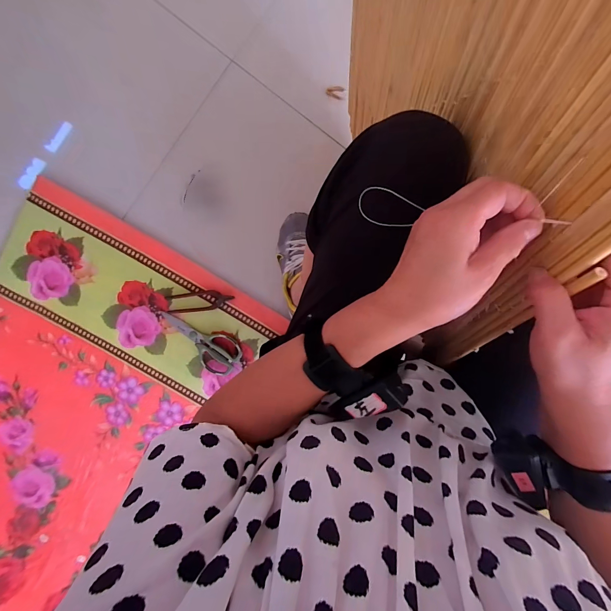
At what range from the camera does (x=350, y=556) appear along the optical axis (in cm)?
18.8

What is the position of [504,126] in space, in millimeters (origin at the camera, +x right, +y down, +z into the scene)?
(163, -146, 257)

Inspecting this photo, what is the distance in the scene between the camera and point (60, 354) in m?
0.754

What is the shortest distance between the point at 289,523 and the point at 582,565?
20.7cm

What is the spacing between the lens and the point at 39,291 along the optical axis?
0.773 m

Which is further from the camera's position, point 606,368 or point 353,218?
point 353,218

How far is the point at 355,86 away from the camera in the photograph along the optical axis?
0.598 m

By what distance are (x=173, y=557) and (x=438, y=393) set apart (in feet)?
1.032

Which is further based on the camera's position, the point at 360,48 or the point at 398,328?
the point at 360,48

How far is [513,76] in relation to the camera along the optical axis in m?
0.239

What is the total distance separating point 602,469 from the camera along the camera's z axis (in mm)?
242

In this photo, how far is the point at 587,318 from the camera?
8.61 inches

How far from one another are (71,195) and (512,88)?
100.1 centimetres

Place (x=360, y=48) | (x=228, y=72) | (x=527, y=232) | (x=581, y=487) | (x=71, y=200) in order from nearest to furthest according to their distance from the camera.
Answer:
(x=527, y=232), (x=581, y=487), (x=360, y=48), (x=228, y=72), (x=71, y=200)

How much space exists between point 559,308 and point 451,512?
16.5 centimetres

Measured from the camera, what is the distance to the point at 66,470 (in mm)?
771

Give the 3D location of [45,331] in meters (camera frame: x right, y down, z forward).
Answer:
(-0.648, 0.065, 0.781)

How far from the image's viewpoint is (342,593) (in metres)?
0.170

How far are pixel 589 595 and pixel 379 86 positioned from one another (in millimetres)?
605

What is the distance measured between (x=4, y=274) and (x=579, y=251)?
3.596 ft

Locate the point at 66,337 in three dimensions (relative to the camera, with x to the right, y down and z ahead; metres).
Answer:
(-0.585, 0.079, 0.767)

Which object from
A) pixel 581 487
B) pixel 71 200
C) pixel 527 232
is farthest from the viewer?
pixel 71 200

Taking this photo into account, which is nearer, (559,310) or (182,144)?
(559,310)
